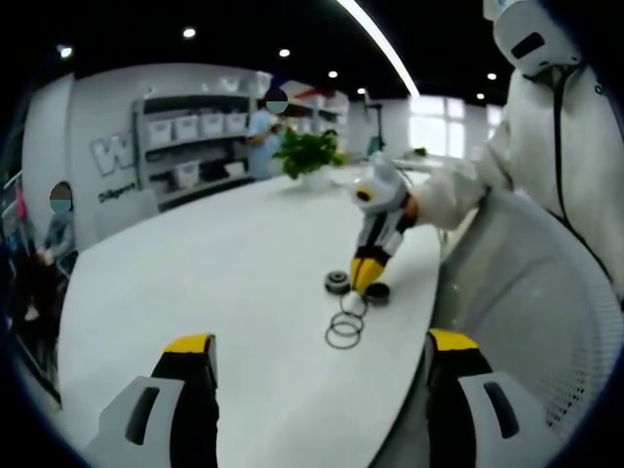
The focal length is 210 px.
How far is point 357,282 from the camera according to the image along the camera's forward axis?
279 mm

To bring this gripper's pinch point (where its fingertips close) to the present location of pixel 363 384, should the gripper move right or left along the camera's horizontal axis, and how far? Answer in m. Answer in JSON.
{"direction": "right", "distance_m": 0.045}

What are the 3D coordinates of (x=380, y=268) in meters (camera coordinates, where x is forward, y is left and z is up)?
(0.276, -0.088, -0.040)

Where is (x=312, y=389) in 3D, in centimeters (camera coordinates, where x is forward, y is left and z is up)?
(17.4, 0.5, -15.4)

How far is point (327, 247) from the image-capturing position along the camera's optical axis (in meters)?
0.459

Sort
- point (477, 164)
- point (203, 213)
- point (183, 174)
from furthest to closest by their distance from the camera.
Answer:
point (183, 174)
point (203, 213)
point (477, 164)

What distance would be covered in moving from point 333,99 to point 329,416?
4.700 m

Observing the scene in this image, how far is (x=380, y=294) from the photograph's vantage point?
27.9cm

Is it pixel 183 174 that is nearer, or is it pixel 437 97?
pixel 183 174

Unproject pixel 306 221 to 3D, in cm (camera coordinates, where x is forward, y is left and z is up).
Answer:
(61.4, 3.1, 5.3)

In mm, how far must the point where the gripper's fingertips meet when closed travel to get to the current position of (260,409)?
129

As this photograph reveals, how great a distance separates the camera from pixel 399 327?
0.243m

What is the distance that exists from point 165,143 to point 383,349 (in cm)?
228.7

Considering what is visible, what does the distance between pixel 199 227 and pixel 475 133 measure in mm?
5272

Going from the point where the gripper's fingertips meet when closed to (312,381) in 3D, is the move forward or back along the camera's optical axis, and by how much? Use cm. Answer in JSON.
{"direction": "forward", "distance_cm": 6.7}

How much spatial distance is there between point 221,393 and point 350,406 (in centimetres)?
13.5

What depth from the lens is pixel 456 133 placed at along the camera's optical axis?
11.372 ft

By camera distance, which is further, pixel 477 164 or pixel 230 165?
pixel 230 165

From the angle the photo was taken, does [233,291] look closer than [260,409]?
No

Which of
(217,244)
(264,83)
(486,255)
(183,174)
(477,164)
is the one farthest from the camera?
(264,83)

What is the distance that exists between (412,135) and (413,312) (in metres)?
5.077

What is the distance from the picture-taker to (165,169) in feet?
6.492

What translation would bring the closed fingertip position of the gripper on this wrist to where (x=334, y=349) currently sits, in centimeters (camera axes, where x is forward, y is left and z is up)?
(10.6, -1.8, -7.1)

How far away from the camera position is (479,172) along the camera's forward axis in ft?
0.875

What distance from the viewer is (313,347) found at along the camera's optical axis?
226 mm

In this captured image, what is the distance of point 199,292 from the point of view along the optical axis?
1.049 feet

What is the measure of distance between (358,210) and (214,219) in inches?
20.24
